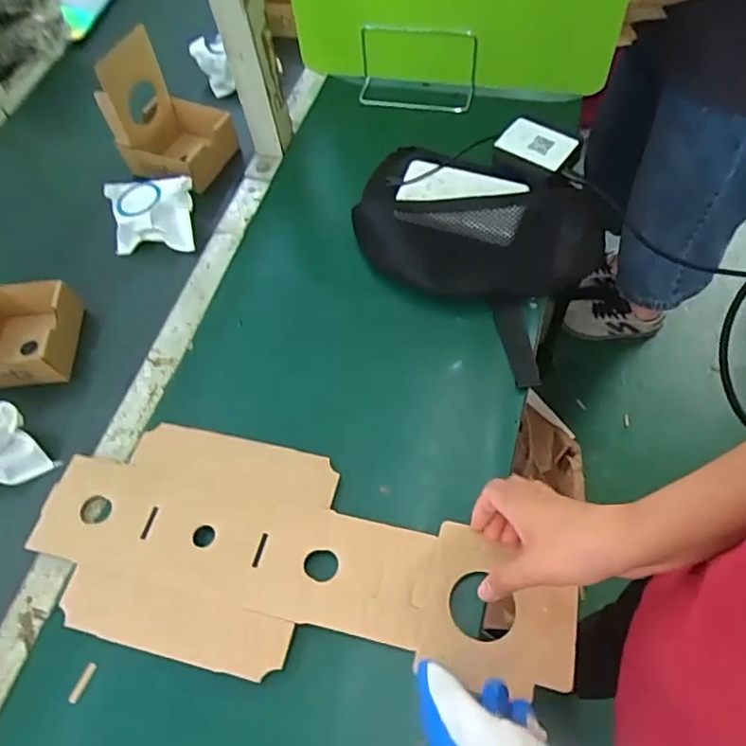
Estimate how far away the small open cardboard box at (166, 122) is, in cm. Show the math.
Edges: (100, 59), (216, 178)
Real size: about 21.1 cm
Size in pixels = sqrt((216 - 100)^2 + (178 - 59)^2) = 166 px
Focal length: about 590 px
Depth = focal length * real size / size in pixels = 590 * 21.1 / 166 = 75.0 cm
